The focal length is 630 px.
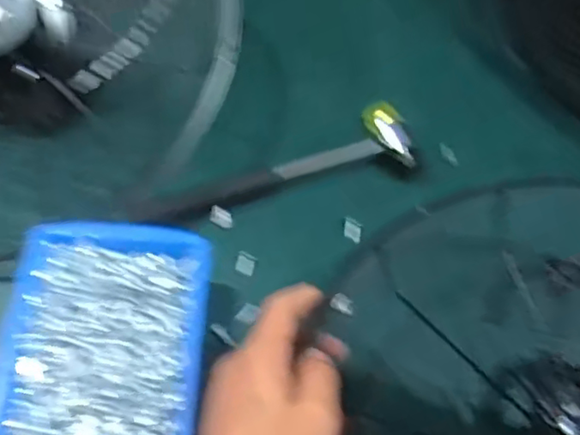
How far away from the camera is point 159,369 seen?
0.45 m

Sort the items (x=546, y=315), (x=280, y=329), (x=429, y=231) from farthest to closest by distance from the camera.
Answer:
(x=429, y=231) > (x=546, y=315) > (x=280, y=329)

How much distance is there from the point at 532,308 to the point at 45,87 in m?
0.46

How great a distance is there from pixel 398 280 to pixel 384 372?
0.283ft

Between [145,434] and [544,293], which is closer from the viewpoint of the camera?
[145,434]

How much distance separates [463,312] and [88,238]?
0.31 metres

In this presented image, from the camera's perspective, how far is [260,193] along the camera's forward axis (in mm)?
588

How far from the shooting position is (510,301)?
20.13 inches

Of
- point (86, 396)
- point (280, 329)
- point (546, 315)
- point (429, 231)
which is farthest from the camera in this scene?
point (429, 231)

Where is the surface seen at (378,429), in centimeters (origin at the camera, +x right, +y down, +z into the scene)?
(6.0, 14.5, 43.2)

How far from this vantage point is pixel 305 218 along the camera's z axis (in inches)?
22.80

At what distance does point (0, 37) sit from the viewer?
0.54 metres

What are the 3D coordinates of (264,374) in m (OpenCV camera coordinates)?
(-0.015, 0.089, 0.355)

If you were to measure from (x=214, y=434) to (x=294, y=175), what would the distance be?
28.9 centimetres

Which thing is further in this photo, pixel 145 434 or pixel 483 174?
pixel 483 174

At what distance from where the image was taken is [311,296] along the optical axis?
41.5 centimetres

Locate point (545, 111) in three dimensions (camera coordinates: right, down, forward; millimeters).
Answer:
(287, -119, 733)

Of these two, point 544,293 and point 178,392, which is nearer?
point 178,392

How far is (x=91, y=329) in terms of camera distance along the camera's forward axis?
45.8 cm

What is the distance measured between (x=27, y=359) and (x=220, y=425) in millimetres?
160

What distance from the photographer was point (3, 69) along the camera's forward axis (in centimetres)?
57.5

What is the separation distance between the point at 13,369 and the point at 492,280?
37.4 cm

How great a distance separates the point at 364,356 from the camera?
0.52m
